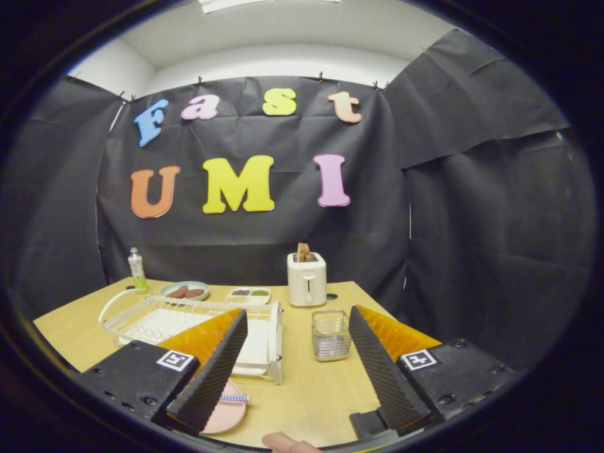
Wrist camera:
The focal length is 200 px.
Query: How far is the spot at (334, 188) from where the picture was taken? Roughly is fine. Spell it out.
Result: nine hundred sixty-two millimetres
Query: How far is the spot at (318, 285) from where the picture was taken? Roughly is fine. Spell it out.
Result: six hundred four millimetres
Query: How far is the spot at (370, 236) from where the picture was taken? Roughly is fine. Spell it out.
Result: nine hundred eighty-seven millimetres
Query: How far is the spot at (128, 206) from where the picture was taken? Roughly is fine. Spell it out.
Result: seven hundred fifty-one millimetres
